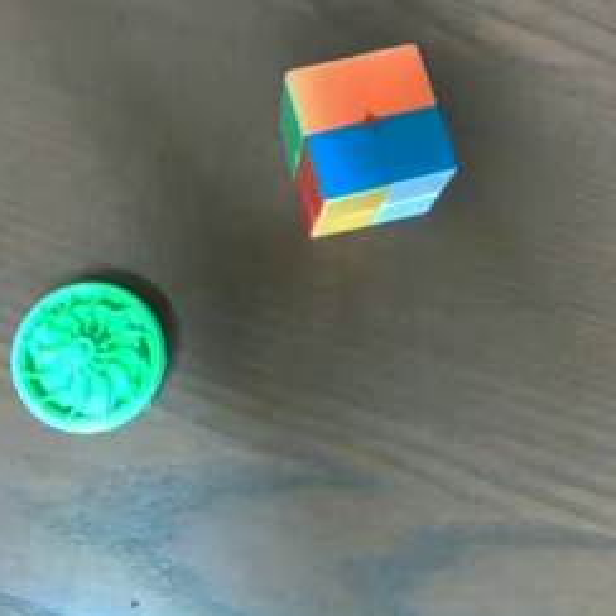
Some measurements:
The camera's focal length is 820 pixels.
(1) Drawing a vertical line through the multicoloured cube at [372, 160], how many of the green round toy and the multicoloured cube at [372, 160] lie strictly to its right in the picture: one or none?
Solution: None
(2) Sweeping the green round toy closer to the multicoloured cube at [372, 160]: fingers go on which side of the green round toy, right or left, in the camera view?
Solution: Left
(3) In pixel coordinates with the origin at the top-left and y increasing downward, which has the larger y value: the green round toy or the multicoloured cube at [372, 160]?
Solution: The green round toy
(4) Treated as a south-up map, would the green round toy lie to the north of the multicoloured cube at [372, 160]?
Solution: Yes
